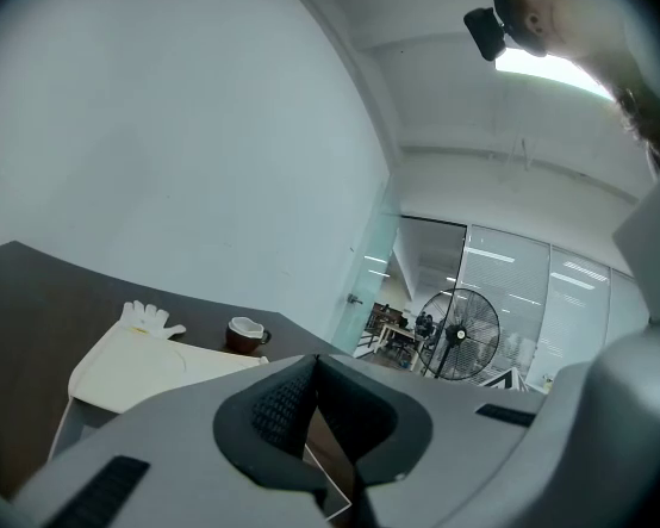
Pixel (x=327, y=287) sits 146 centimetres from the camera.
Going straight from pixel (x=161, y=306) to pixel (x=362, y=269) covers 176 centimetres.
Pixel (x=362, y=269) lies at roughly 194 centimetres from the camera.
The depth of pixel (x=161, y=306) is 41 centimetres.
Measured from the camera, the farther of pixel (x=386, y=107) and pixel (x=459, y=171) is pixel (x=459, y=171).
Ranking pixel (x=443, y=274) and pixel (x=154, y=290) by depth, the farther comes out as pixel (x=443, y=274).
